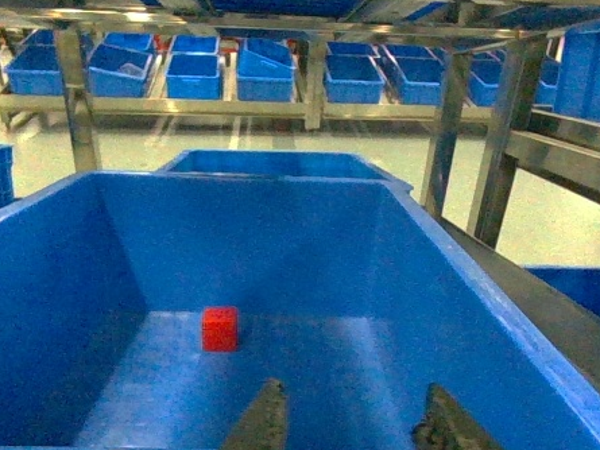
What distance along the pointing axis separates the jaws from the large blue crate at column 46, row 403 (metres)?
Approximately 0.270 metres.
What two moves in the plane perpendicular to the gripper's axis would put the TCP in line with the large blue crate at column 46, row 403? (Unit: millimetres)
Left: 234 millimetres, down: 260 millimetres.
